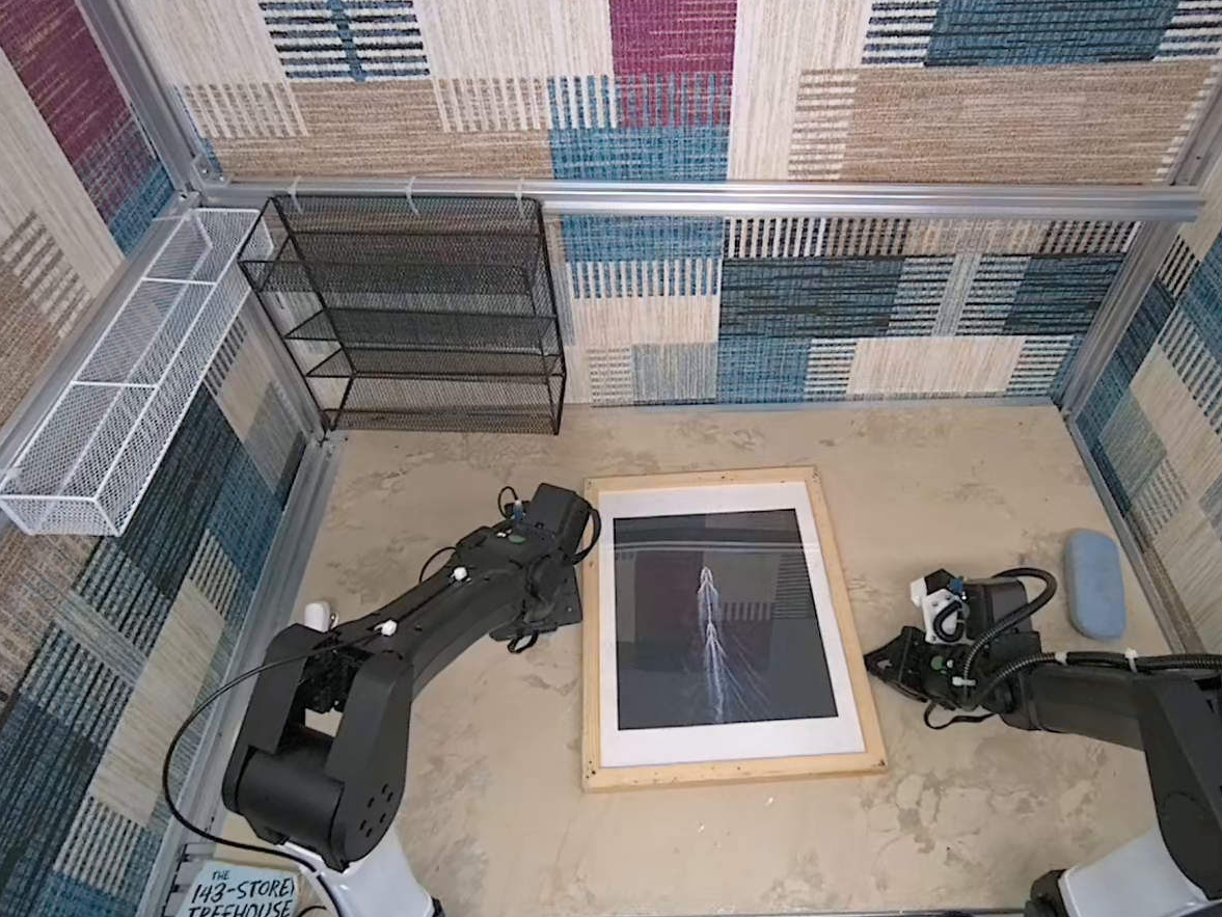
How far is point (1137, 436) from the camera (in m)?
1.113
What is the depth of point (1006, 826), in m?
0.845
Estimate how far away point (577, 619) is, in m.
0.858
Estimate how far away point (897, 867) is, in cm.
82.3
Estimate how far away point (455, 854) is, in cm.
82.8
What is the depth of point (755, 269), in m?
1.093
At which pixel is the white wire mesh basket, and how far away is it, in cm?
(91, 467), 71.5 cm
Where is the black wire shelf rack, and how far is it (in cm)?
(401, 313), 112.8 cm
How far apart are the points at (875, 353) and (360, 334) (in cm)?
77.1
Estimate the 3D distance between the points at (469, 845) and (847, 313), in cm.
85.3
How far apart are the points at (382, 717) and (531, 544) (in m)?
0.243
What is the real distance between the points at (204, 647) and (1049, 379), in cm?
126.5
